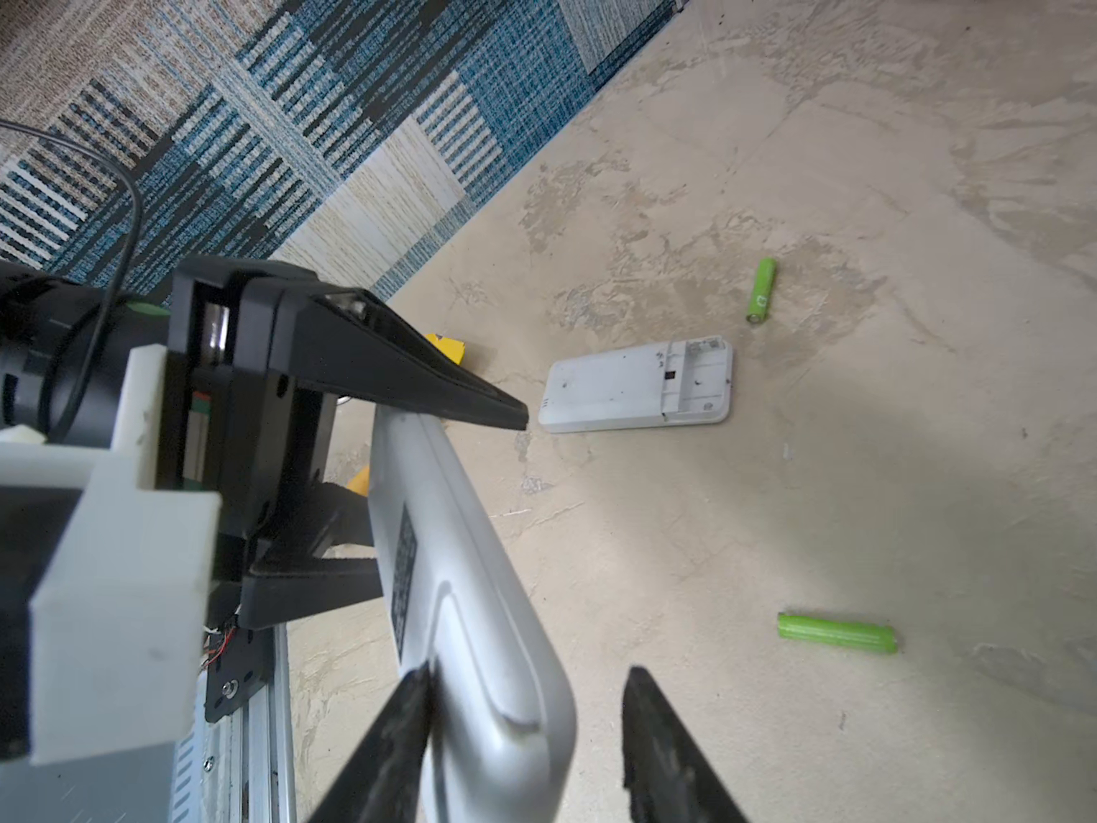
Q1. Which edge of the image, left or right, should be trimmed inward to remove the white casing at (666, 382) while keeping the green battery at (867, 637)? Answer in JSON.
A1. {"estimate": "left"}

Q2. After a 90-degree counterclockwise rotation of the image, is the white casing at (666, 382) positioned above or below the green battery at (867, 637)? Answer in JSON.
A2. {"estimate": "below"}

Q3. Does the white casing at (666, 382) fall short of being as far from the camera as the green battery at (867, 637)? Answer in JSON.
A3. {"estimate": "no"}

